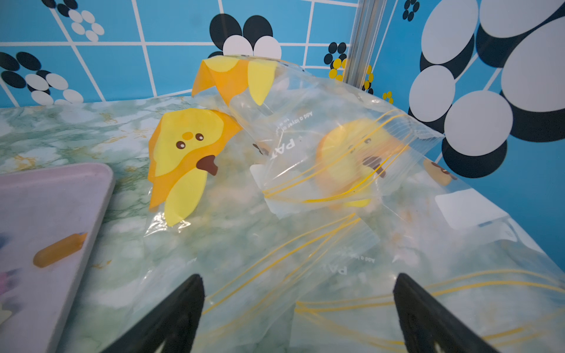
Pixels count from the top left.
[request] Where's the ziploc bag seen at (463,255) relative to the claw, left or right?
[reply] Right, as far as I can tell.
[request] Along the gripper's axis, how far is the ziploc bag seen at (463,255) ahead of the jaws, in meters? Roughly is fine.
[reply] Still 0.08 m.
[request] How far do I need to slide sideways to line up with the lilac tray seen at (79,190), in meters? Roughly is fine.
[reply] Something like 0.22 m left.
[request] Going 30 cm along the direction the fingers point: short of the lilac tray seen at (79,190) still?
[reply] No
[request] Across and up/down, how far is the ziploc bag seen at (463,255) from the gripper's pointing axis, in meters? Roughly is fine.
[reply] Go 0.17 m right and 0.07 m down.
